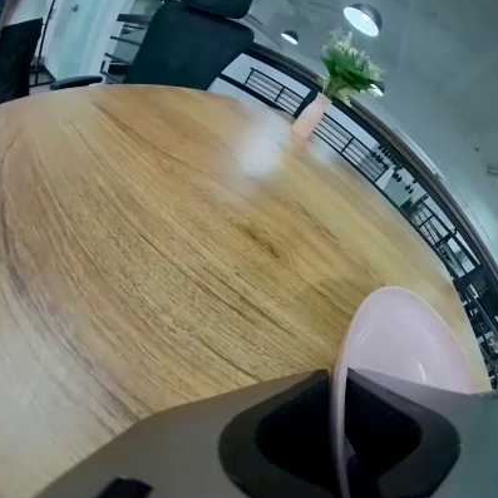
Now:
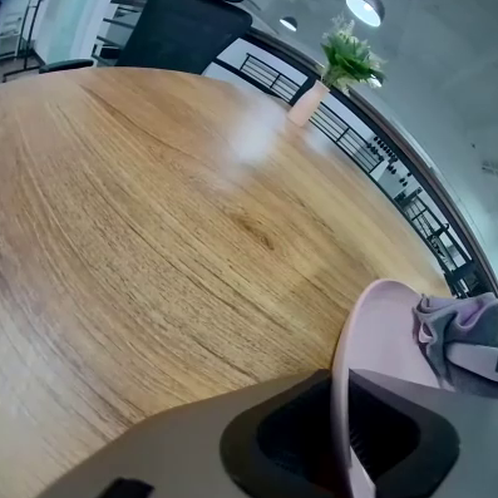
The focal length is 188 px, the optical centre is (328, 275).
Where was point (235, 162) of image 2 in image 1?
[241, 175]
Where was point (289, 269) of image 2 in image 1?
[294, 276]
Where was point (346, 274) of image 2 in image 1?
[351, 280]
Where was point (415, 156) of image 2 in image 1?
[419, 163]
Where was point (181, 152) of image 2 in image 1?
[189, 166]
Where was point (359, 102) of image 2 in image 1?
[361, 112]
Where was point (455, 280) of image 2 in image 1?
[465, 286]
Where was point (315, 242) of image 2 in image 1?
[320, 250]
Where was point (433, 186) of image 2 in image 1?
[438, 192]
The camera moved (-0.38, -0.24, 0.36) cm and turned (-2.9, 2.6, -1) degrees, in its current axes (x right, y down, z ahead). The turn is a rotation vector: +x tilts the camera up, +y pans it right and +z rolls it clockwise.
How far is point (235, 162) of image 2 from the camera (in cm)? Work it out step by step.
In image 1: (241, 175)
Lens distortion: too large to triangulate
Depth by eye: about 16.4 cm
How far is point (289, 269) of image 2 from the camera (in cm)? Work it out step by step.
In image 1: (294, 276)
Lens distortion: small
With the camera's turn undone = (294, 276) rotated by (2.9, -2.6, 1) degrees = (285, 266)
Parallax in x = 285 - 289 = -4 px, too small to triangulate
Depth by eye: about 14.2 cm
